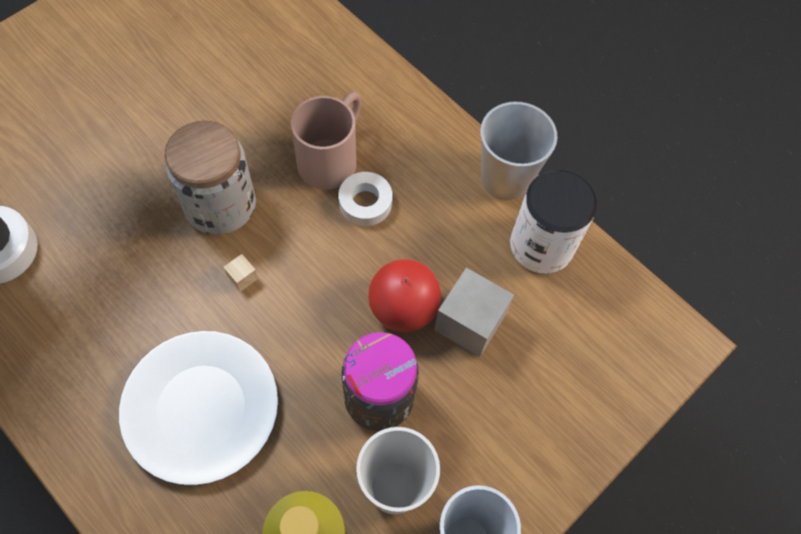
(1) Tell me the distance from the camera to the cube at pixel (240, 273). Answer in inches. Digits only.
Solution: 34.4
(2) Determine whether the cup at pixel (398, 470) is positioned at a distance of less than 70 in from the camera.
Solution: yep
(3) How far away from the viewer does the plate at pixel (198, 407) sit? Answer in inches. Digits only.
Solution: 32.7
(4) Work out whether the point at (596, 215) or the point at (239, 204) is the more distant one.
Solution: point at (596, 215)
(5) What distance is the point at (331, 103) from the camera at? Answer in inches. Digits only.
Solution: 35.8
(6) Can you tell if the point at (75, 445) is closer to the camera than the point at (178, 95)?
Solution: yep
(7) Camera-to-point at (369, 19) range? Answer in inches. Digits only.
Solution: 72.8
